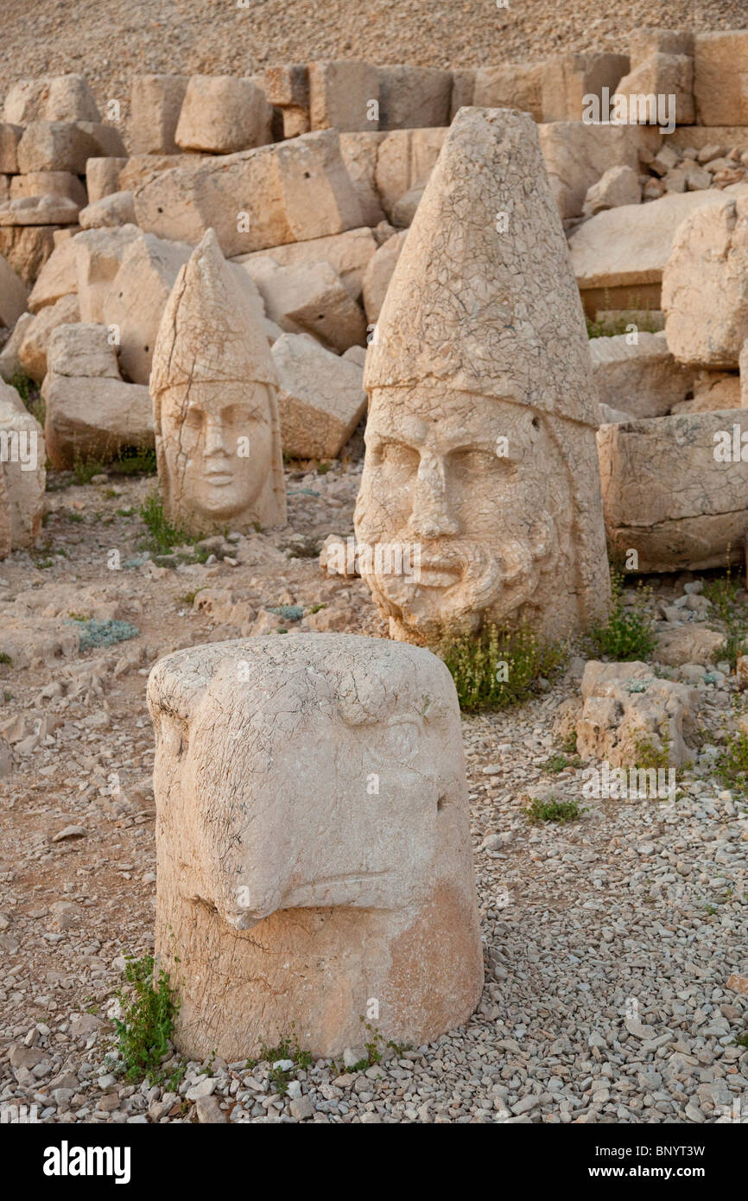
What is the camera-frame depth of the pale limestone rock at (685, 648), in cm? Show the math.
Edge pixels: (656, 644), (725, 644)
True size parallel to the image plane ≈ 36.6 cm
Size in the image = 725 - 656 = 69 px
Focal length ≈ 1160 px
Distance from the camera = focal length · true size / size in the image = 1160 · 36.6 / 69 = 615.3 cm
